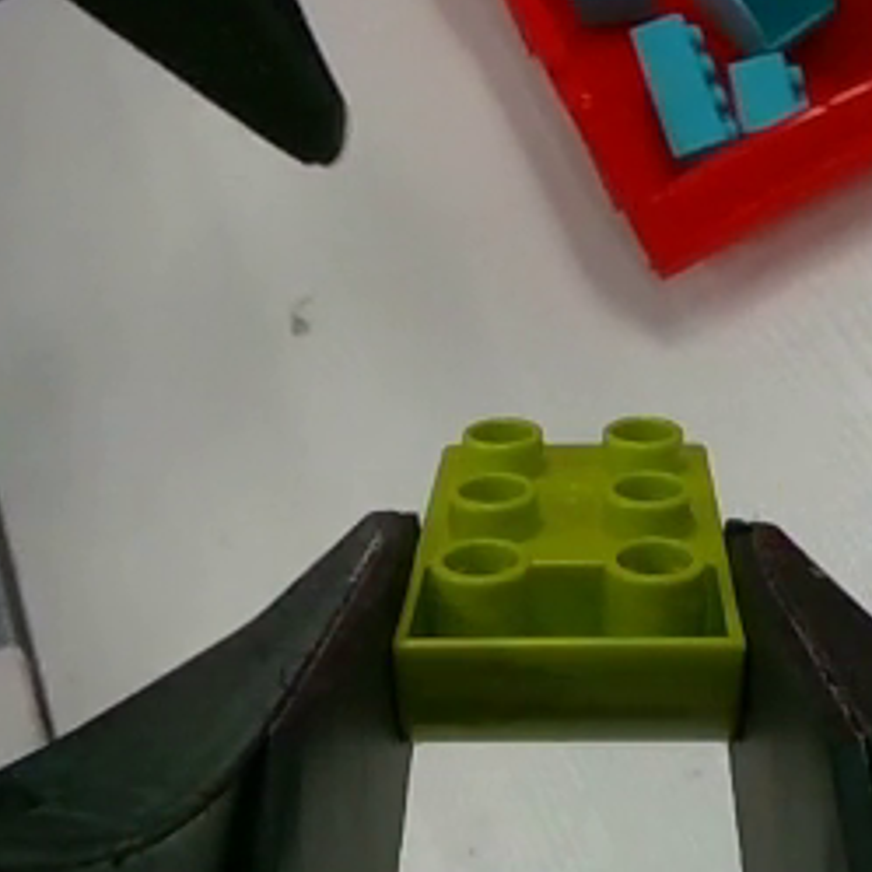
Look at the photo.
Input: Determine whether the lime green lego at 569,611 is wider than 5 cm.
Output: Nope
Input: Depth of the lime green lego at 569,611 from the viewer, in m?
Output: Approximately 0.129 m
